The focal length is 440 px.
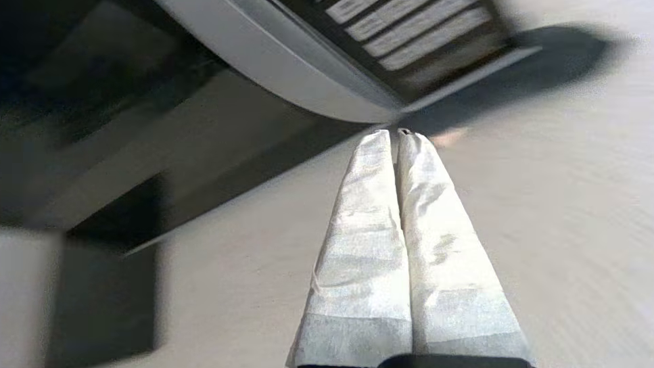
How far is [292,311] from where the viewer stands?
1.315 feet

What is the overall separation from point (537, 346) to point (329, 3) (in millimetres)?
234

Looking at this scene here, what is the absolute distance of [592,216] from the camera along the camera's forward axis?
0.26 metres

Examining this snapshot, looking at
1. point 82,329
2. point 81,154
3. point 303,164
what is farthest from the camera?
point 82,329

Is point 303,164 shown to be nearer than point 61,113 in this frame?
No

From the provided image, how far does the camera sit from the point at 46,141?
0.925ft

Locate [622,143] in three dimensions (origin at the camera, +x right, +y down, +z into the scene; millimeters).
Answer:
(182, -25, 255)

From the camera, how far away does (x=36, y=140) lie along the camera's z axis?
27.9 cm

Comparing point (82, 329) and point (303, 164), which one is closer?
point (303, 164)

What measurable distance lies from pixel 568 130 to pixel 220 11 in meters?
0.23

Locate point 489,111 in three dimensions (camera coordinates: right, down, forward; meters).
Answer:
(0.121, -0.054, 0.317)

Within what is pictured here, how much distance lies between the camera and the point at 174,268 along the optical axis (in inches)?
21.25

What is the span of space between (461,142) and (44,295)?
785 millimetres

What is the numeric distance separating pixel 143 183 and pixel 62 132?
9.9 centimetres

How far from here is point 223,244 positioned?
486mm

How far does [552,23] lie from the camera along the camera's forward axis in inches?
11.83

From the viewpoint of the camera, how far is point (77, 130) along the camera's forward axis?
0.28 meters

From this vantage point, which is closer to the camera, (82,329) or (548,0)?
(548,0)

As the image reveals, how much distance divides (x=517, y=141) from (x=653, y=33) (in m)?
0.10

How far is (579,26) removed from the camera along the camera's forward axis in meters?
0.28

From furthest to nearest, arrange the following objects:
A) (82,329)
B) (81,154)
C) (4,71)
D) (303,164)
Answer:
(82,329)
(303,164)
(81,154)
(4,71)

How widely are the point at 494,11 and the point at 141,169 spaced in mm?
271

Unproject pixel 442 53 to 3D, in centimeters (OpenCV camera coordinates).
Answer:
(6.8, -7.7, 25.0)
